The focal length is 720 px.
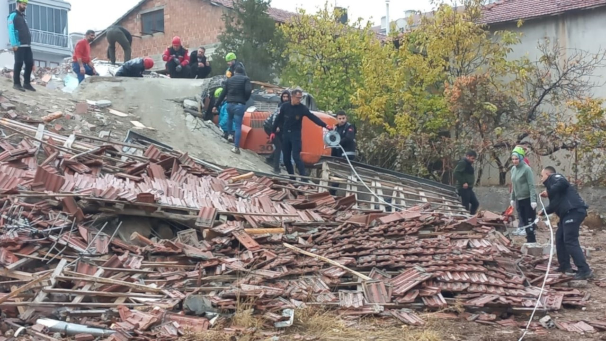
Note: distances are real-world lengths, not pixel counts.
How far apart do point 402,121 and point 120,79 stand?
7.67 meters

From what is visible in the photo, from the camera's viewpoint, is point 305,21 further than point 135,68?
Yes

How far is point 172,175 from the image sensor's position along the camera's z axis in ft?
35.3

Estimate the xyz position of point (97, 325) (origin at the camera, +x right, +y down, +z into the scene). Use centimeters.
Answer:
(-196, 148, 682)

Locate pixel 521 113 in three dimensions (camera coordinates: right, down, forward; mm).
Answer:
(5879, -1519, 19234)

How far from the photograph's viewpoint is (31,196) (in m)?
8.91

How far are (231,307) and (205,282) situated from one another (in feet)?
2.48

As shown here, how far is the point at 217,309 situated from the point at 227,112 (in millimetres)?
8301

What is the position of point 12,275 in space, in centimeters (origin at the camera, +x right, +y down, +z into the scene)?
(-307, 111, 756)

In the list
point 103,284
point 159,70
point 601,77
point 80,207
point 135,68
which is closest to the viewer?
point 103,284

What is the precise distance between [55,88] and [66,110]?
4.24 m

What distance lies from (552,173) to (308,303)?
4.37 m

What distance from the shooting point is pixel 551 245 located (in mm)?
9531

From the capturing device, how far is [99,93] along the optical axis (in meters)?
16.6

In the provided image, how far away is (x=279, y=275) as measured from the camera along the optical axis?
800 cm

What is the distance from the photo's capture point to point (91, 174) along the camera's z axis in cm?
1005

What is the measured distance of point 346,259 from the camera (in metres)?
8.59

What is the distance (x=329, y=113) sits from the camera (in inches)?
663

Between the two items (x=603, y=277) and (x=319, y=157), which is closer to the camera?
(x=603, y=277)

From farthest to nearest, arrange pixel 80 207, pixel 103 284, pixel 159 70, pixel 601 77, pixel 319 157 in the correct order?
1. pixel 159 70
2. pixel 601 77
3. pixel 319 157
4. pixel 80 207
5. pixel 103 284

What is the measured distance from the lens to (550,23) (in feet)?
76.2

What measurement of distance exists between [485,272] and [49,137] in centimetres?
722

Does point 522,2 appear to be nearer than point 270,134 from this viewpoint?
No
